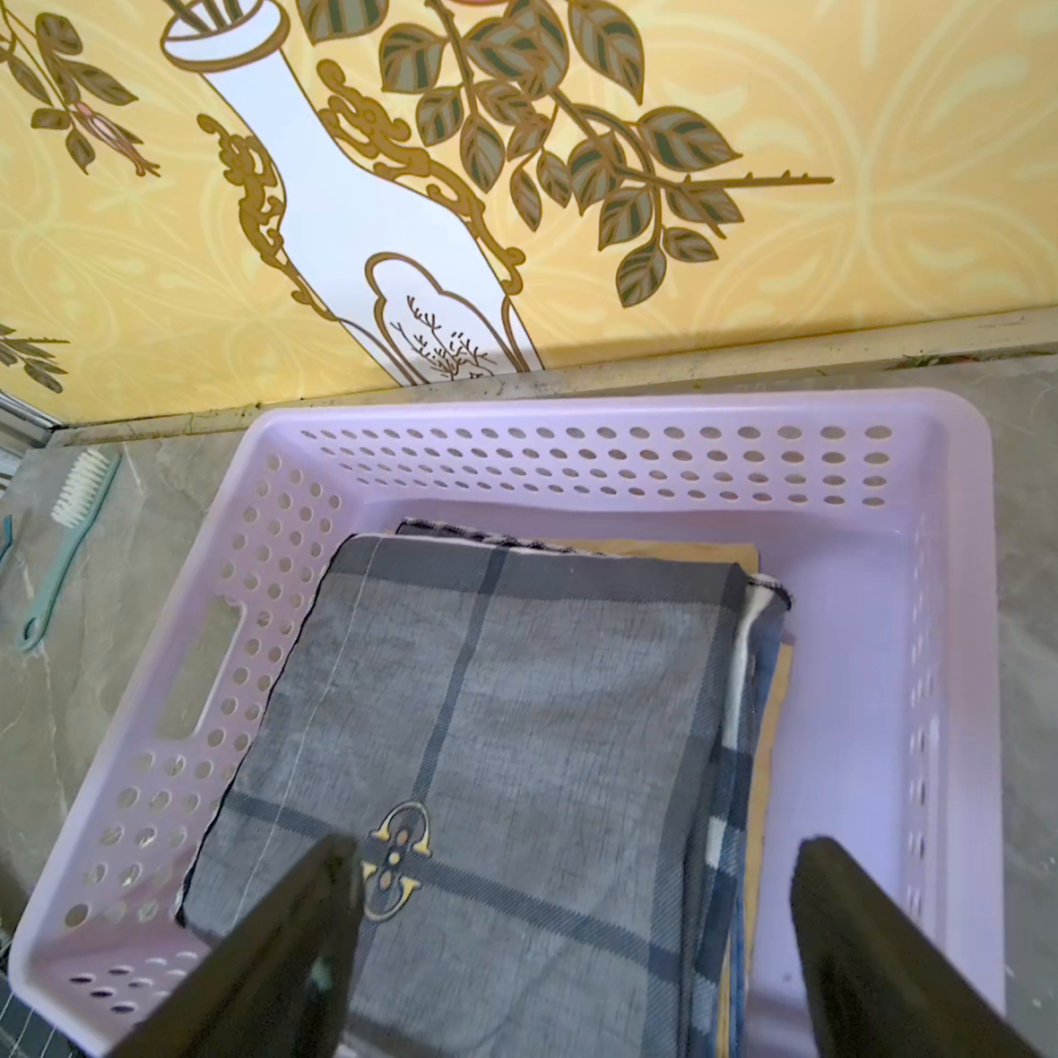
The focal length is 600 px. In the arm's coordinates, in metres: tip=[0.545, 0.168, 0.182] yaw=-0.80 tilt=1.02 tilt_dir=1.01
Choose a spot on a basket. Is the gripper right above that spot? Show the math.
Basket: pixel (848, 481)
Where the gripper would land: (699, 878)
Gap right in the image ≈ 0.071 m
Gap up in the image ≈ 0.128 m
Image right, in the arm's axes = (cos(yaw), sin(yaw)) = (cos(-0.80), sin(-0.80)) = (0.697, -0.717)
Image up, in the arm's axes = (-sin(yaw), cos(yaw)) = (0.717, 0.697)
Move = gap right * image right + gap up * image up = 0.071 * (0.697, -0.717) + 0.128 * (0.717, 0.697) = (0.141, 0.038) m
Goal = tip + move = (0.545, 0.168) + (0.141, 0.038) = (0.686, 0.206) m
Distance to move = sqrt(0.141^2 + 0.038^2) = 0.146 m
Lined up (within 0.02 m)? 0.146 >= 0.02, so no
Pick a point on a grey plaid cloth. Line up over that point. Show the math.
Grey plaid cloth: pixel (514, 708)
Where the gripper would land: (699, 878)
Gap right in the image ≈ -0.069 m
Gap up in the image ≈ 0.056 m
Image right, in the arm's axes = (cos(yaw), sin(yaw)) = (cos(-0.80), sin(-0.80)) = (0.697, -0.717)
Image up, in the arm's axes = (-sin(yaw), cos(yaw)) = (0.717, 0.697)
Move = gap right * image right + gap up * image up = -0.069 * (0.697, -0.717) + 0.056 * (0.717, 0.697) = (-0.008, 0.089) m
Goal = tip + move = (0.545, 0.168) + (-0.008, 0.089) = (0.537, 0.257) m
Distance to move = sqrt((-0.008)^2 + 0.089^2) = 0.089 m
Lined up before moving (within 0.02 m)? 0.089 >= 0.02, so no
